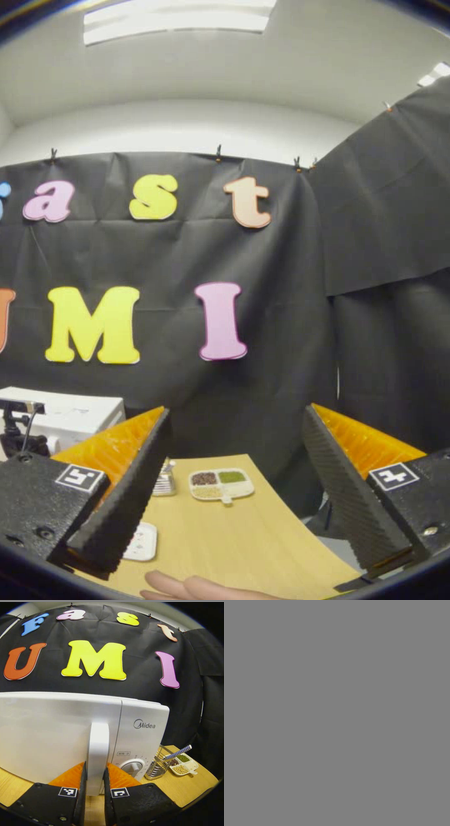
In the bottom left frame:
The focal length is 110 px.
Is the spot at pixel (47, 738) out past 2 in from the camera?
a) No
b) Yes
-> b
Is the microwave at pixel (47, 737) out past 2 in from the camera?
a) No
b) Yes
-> b
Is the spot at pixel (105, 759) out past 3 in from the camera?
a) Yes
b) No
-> a
